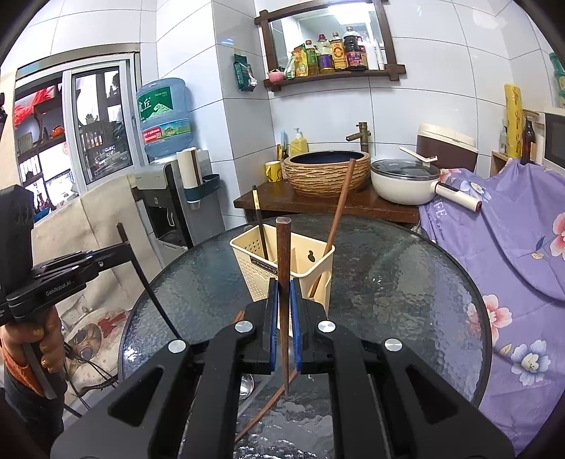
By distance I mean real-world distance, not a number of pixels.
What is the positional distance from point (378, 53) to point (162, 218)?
140.9 cm

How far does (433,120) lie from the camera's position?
0.799 meters

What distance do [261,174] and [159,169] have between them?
56.6 cm

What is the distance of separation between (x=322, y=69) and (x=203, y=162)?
0.771 meters

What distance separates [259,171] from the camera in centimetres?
116.7

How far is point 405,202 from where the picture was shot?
67.9cm

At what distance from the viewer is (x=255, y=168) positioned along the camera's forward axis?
1.137 m

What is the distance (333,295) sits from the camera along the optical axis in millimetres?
402

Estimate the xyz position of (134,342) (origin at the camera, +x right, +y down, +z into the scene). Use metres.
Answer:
(-0.302, 0.235, 0.321)

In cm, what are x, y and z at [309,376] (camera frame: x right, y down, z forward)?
(3.8, 21.4, 25.7)

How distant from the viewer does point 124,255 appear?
17.4cm

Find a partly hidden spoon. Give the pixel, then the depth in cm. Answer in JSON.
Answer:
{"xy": [246, 385], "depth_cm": 23.8}

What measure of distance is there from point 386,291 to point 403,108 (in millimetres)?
956

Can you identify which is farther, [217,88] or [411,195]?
[217,88]

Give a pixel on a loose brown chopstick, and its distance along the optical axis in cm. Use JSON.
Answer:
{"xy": [261, 413], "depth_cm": 20.7}

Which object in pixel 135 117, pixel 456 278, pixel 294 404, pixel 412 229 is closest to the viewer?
pixel 294 404

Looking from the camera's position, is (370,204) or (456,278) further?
(370,204)

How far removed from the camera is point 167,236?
1.101 metres

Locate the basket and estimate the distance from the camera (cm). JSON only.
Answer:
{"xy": [261, 272], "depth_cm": 29.1}

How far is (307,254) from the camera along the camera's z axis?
12.39 inches
